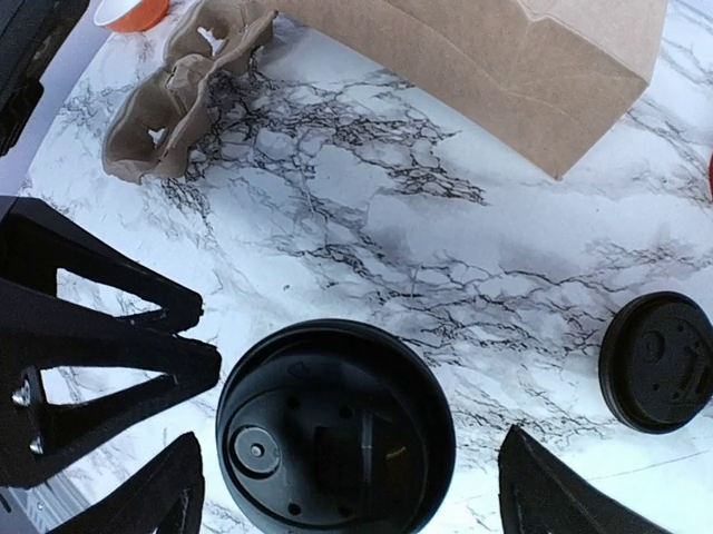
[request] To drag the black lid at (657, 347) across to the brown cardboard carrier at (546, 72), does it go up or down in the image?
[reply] up
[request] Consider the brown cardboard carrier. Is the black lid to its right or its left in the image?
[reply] right
